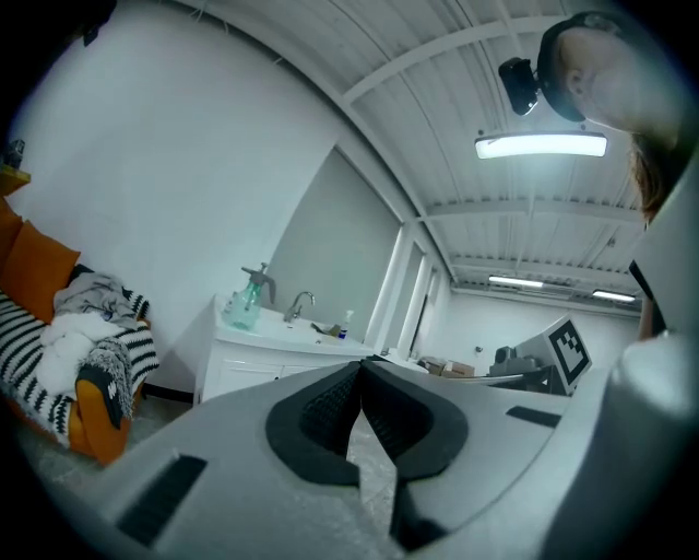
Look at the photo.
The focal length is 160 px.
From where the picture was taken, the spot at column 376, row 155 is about 167.1 centimetres away.
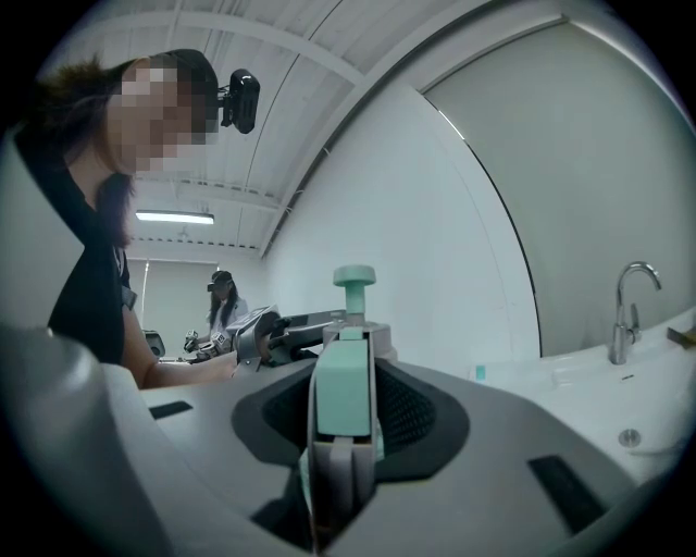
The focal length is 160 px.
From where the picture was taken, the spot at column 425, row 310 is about 66.7 centimetres away.
